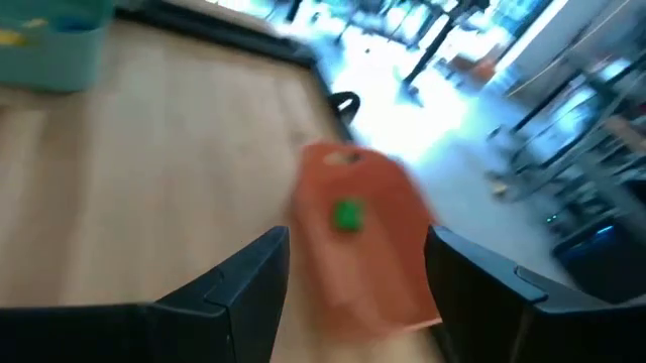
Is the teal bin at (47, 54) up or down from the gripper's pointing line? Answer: up
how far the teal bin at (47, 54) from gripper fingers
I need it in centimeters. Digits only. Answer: 36.3
